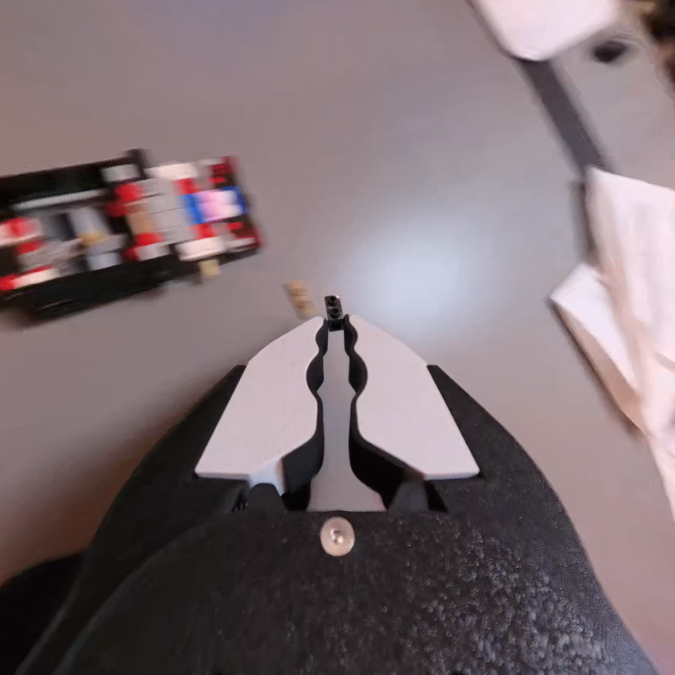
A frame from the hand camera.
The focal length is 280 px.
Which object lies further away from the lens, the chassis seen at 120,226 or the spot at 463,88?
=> spot at 463,88
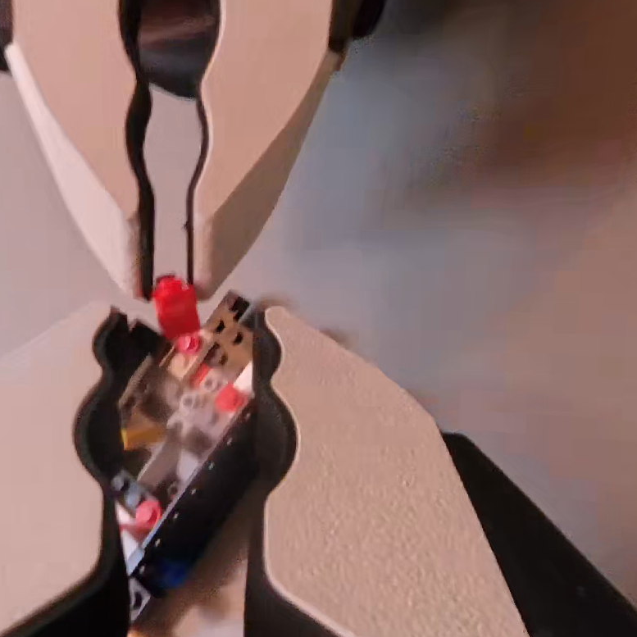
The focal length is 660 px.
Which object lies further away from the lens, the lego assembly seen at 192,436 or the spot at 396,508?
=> lego assembly seen at 192,436
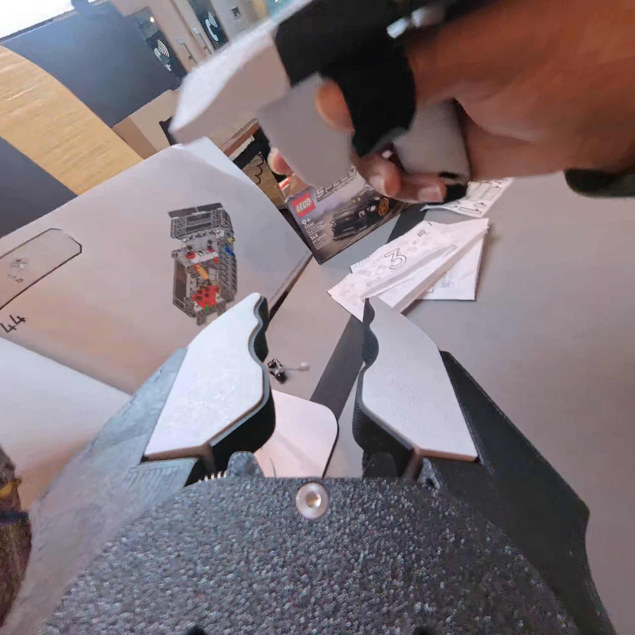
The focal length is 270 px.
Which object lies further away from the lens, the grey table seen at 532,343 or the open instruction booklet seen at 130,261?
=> grey table
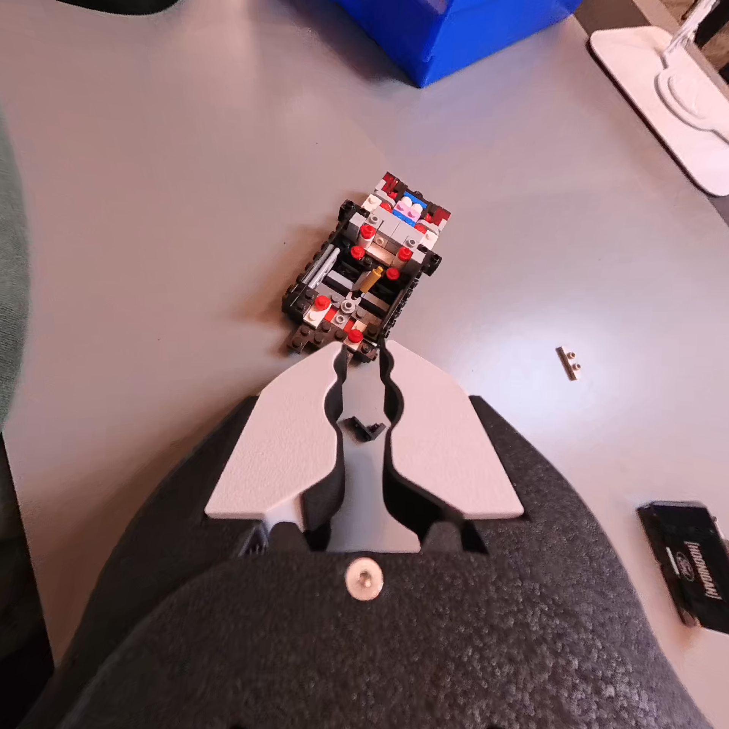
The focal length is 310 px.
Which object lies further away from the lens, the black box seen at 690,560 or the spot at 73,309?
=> black box seen at 690,560
